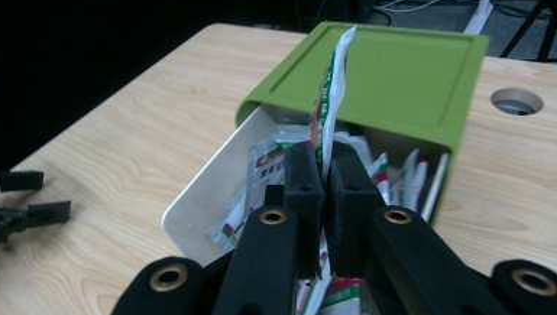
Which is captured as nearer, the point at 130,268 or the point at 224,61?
the point at 130,268

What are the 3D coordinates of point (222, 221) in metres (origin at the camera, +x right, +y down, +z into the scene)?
(-0.040, 0.046, 0.226)

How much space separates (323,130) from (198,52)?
53.9cm

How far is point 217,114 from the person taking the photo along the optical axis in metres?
0.434

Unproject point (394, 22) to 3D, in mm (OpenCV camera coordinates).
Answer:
(658, -770, 1758)

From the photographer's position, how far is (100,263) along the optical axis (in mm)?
309

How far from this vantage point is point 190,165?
37.7 centimetres

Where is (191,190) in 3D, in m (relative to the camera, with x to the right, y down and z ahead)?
(-0.055, 0.021, 0.201)

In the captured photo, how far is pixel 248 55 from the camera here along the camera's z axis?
20.93 inches

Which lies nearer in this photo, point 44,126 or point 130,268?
point 130,268

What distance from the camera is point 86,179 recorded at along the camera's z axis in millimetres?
400

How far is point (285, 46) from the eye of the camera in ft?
1.729

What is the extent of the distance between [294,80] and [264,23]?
5.240 ft

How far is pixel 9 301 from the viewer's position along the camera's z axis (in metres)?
0.301

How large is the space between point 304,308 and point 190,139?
28.6 centimetres

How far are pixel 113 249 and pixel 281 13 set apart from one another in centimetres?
156.3

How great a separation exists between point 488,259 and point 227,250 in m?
0.201

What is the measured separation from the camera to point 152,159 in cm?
40.0

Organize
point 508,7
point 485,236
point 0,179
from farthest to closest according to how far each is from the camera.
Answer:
point 508,7 > point 0,179 > point 485,236

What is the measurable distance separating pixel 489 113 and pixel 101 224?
44.3 cm

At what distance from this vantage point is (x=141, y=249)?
0.312m

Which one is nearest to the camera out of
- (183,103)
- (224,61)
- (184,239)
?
(184,239)

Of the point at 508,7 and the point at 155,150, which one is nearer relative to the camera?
the point at 155,150
